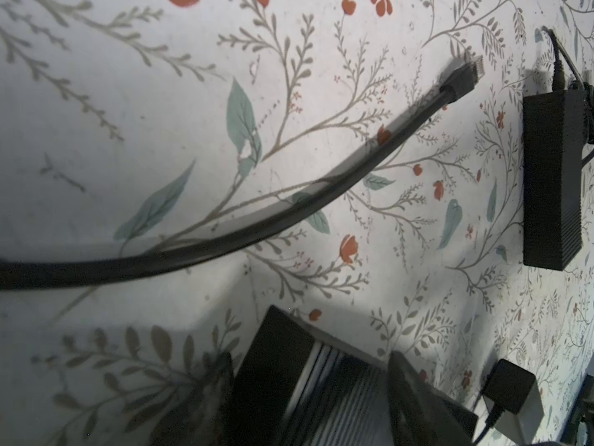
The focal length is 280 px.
If the goal is to get the ribbed black box at pixel (x=552, y=112) nearer the photo's vertical midline, should I tap its left or right side?
Right.
With 12 o'clock as straight ahead, which is closer to the direction of the ribbed black box at pixel (x=552, y=112) for a viewer at the camera looking where it looks: 3 o'clock or 9 o'clock?
3 o'clock.
